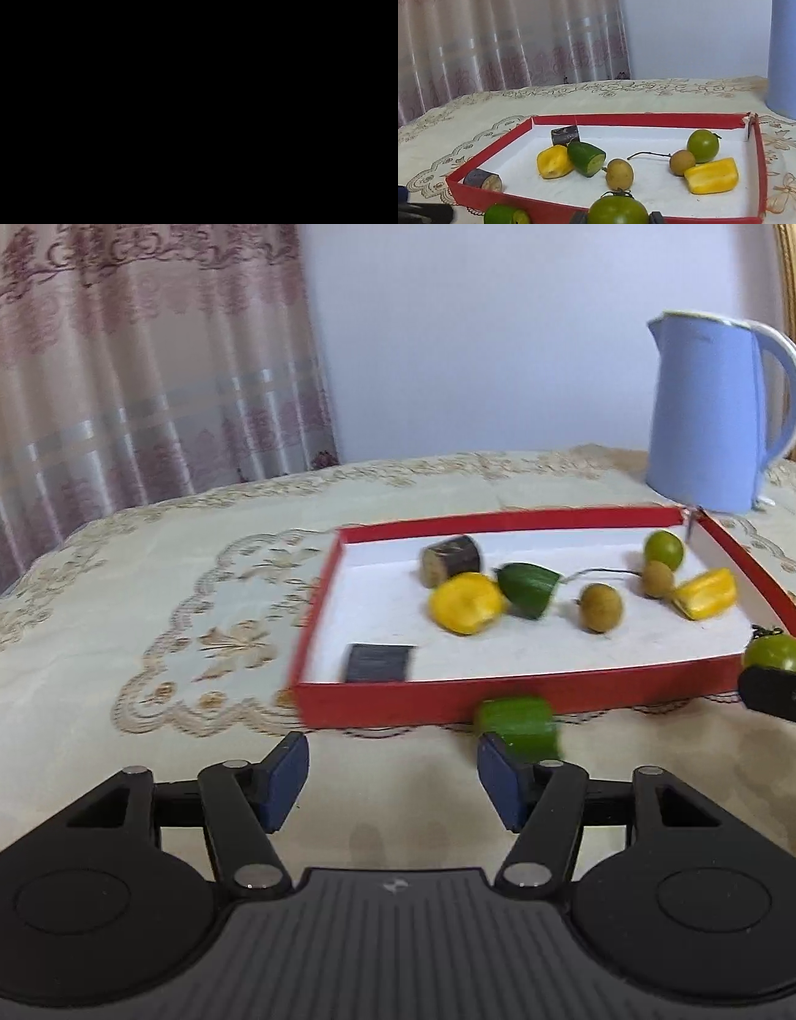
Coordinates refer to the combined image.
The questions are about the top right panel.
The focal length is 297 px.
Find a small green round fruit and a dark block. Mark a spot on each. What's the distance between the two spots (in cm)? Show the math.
Small green round fruit: pixel (702, 146), depth ≈ 30.1 cm
Dark block: pixel (564, 134), depth ≈ 35.9 cm
Difference across the image ≈ 15.4 cm
Depth difference = 35.9 - 30.1 = 5.8 cm
Total distance = √(difference across the image² + depth difference²) = √(15.4² + 5.8²) = 16.5 cm
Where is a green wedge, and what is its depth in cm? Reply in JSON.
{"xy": [586, 157], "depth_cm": 30.7}
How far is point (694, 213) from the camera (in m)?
0.25
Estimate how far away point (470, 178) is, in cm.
28.4
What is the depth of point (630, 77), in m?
1.51
